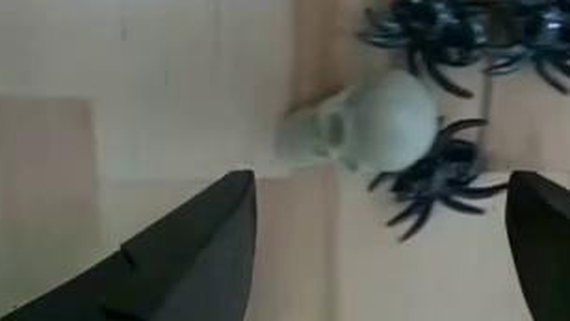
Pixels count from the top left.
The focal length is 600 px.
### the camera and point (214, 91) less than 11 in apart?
Yes

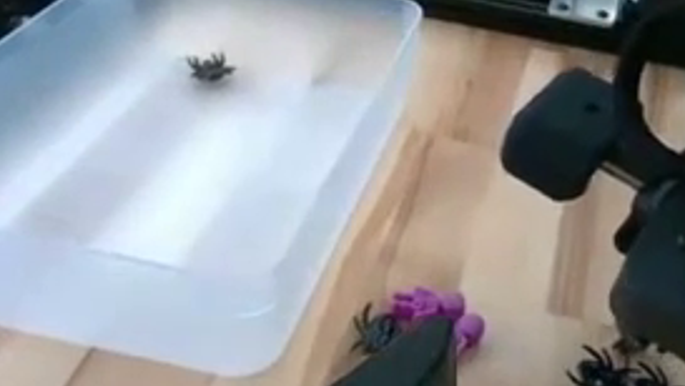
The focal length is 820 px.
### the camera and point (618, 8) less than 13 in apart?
No

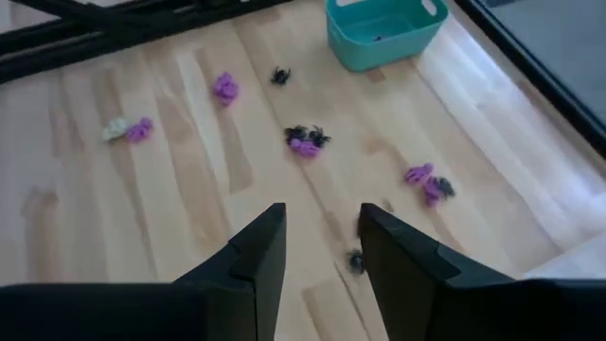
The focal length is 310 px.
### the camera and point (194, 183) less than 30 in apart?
Yes

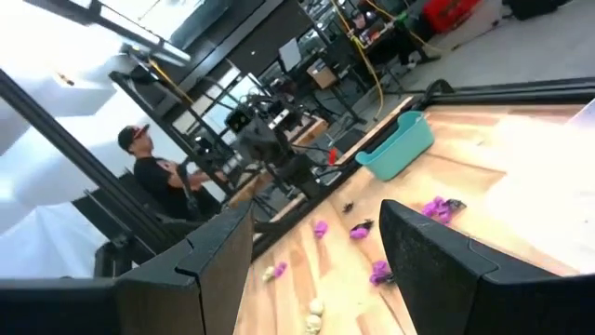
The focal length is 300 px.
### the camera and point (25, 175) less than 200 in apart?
Yes

